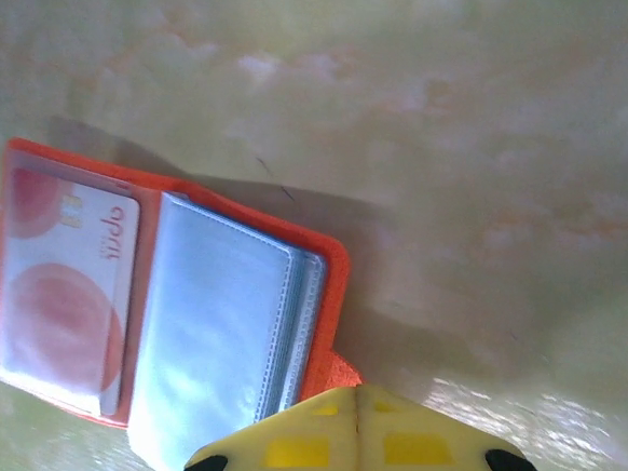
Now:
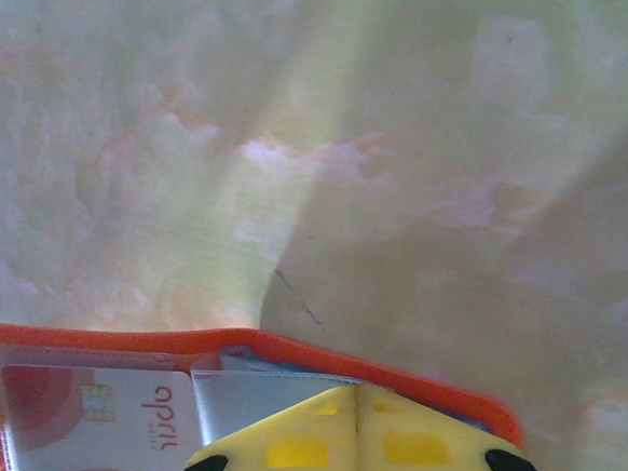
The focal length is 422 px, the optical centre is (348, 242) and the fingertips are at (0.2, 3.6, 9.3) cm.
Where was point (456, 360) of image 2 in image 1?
[396, 212]
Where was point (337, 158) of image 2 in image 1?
[314, 66]
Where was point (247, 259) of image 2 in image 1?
[234, 152]
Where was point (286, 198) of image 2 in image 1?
[271, 99]
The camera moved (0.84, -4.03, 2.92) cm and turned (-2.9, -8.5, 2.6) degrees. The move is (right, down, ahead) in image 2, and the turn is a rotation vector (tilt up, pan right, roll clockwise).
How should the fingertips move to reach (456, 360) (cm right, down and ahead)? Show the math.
In image 1: (396, 212)
Lens distortion: small
With the camera's turn undone = (396, 212) rotated by (2.9, 8.5, -2.6) degrees = (459, 186)
Shift in y = 186 - 360 = -174 px
Pixels from centre = 186 - 242 = -56 px
Depth = (focal length * move down - pixels from centre * move ahead) / shift = (422 * (-4.03) - (-56) * 2.92) / (-174) = (-1700.66 - (-163.52)) / (-174) = -1537.14 / (-174) = 8.8 cm
Right of the camera = (x - centre x) * depth / focal length = (456 - 348) * 8.8 / 422 = 2.3 cm
Down from the camera = (y - centre y) * depth / focal length = (360 - 242) * 8.8 / 422 = 2.5 cm
From the fingertips = (right, down, depth) - fingertips = (2.3, 2.5, 8.8) - (0.2, 3.6, 9.3) = (2.1, -1.1, -0.5) cm
Would the fingertips close on that exact spot? maybe
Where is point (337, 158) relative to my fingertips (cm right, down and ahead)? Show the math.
In image 1: (314, 66)
Lens distortion: small
With the camera's turn undone = (314, 66) rotated by (2.9, 8.5, -2.6) degrees = (368, 41)
Shift in y = 41 - 158 = -117 px
Pixels from centre = 41 - 242 = -201 px
Depth = (focal length * move down - pixels from centre * move ahead) / shift = (422 * (-4.03) - (-201) * 2.92) / (-117) = (-1700.66 - (-586.92)) / (-117) = -1113.74 / (-117) = 9.5 cm
Right of the camera = (x - centre x) * depth / focal length = (337 - 348) * 9.5 / 422 = -0.2 cm
Down from the camera = (y - centre y) * depth / focal length = (158 - 242) * 9.5 / 422 = -1.9 cm
From the fingertips = (right, down, depth) - fingertips = (-0.2, -1.9, 9.5) - (0.2, 3.6, 9.3) = (-0.4, -5.5, 0.2) cm
Would the fingertips close on that exact spot? no
